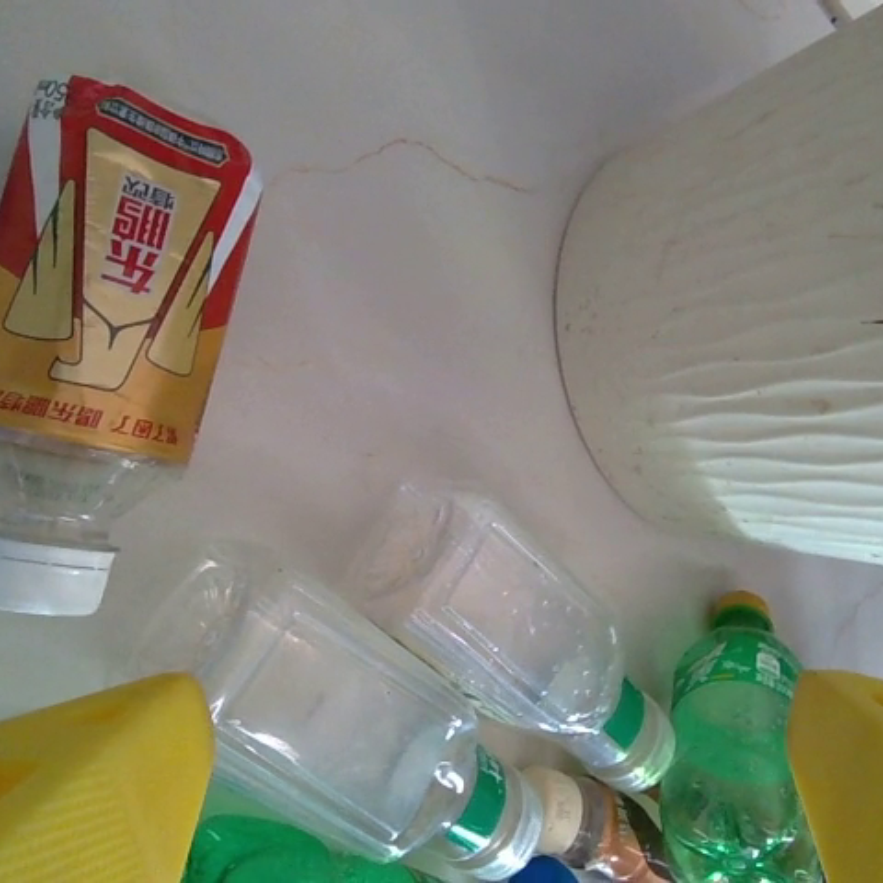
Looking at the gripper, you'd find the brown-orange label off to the left in this shot.
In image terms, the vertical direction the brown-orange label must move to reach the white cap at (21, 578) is down.
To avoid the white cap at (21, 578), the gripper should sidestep right.
